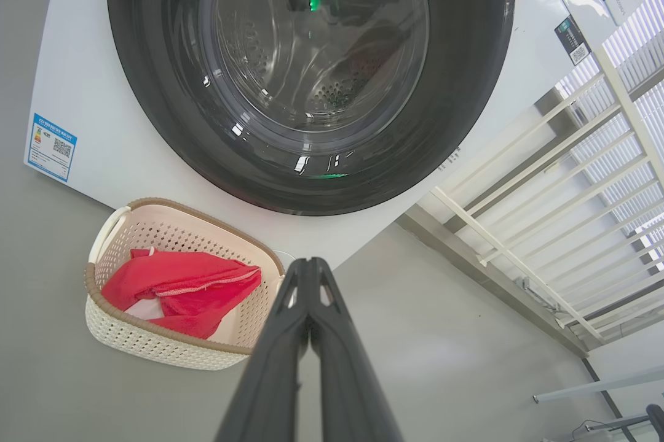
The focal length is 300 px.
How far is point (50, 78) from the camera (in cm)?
42.1
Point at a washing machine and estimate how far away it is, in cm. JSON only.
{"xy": [284, 112], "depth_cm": 49.1}
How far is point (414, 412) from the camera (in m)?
0.81
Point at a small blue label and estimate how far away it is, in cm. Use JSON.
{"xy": [51, 143], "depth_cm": 48.9}
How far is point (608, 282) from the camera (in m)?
2.13
